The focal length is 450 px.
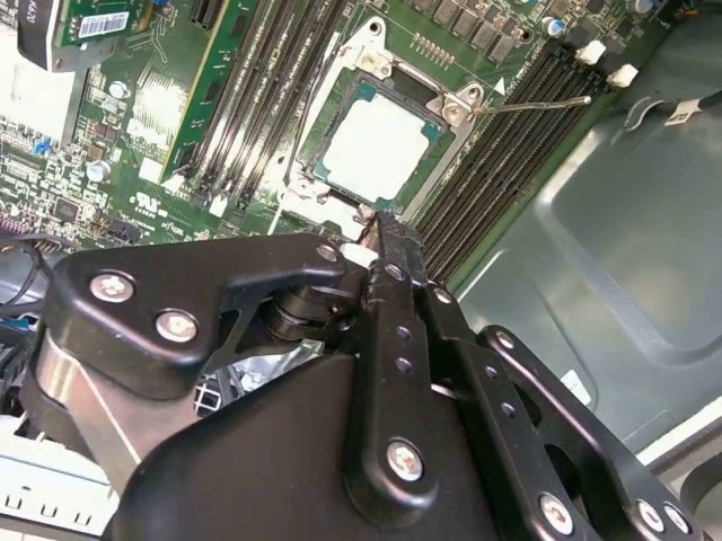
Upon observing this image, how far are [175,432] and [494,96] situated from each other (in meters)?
0.21

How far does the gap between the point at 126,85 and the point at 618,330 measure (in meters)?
0.24

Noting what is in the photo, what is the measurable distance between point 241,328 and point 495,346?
6.3cm

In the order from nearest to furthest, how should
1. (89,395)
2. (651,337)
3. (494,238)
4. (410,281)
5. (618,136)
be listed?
(89,395), (410,281), (651,337), (618,136), (494,238)

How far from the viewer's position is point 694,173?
0.549 feet

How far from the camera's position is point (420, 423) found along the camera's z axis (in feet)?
0.23

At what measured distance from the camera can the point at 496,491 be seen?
0.229 feet

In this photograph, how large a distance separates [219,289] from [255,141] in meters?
0.16

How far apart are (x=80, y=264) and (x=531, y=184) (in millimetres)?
225

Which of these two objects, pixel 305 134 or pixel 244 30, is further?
pixel 305 134

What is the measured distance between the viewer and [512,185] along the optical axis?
0.790 ft

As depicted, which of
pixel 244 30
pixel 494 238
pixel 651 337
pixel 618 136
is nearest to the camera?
pixel 651 337

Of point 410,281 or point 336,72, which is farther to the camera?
point 336,72

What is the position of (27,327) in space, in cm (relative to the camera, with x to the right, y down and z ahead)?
(-20.8, 3.7, 27.8)

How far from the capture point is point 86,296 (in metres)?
0.06

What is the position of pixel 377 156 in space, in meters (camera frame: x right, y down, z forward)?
(0.009, -0.056, 0.224)

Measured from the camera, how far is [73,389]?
0.07 meters

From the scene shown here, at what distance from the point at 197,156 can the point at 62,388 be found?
17.7 centimetres

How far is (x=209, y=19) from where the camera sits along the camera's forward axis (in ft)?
0.63

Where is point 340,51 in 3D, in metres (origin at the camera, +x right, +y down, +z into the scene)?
(-0.009, -0.099, 0.203)

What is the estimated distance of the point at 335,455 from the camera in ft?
0.21

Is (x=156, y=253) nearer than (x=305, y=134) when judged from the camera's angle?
Yes

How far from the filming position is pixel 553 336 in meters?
0.20
